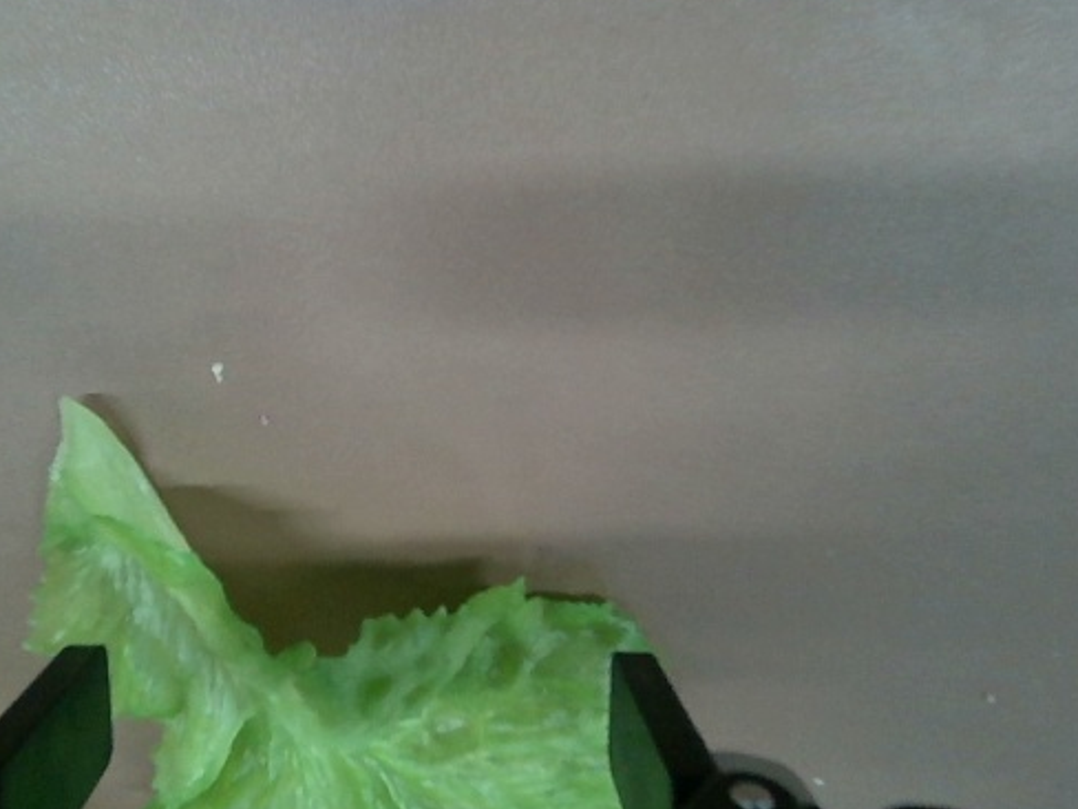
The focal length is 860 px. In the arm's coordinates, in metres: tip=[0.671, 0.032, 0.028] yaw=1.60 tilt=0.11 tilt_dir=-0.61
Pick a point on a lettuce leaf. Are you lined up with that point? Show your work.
Lettuce leaf: pixel (434, 754)
Where the gripper would land: (380, 608)
Gap right in the image ~ 0.011 m
Gap up in the image ~ -0.036 m
Image right, in the arm's axes = (cos(yaw), sin(yaw)) = (cos(1.60), sin(1.60)) = (-0.029, 1.000)
Image up, in the arm's axes = (-sin(yaw), cos(yaw)) = (-1.000, -0.029)
Move = gap right * image right + gap up * image up = 0.011 * (-0.029, 1.000) + (-0.036) * (-1.000, -0.029) = (0.036, 0.012) m
New position = tip + move = (0.671, 0.032) + (0.036, 0.012) = (0.707, 0.044) m
Distance to move = sqrt(0.036**2 + 0.012**2) = 0.038 m
Lined up (within 0.02 m)? 0.038 >= 0.02, so no
